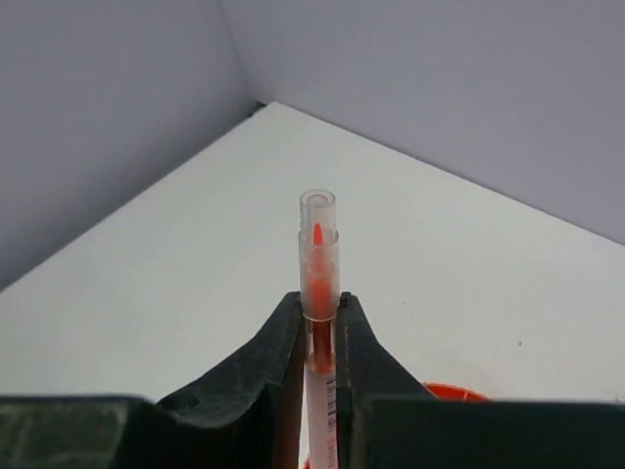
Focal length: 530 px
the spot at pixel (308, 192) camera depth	0.627 meters
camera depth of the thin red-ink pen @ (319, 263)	0.125 meters
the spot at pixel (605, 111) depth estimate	0.403 meters
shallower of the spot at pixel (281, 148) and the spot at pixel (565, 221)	The spot at pixel (565, 221)
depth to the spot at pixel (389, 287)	0.502 meters
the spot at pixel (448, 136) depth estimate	0.560 meters
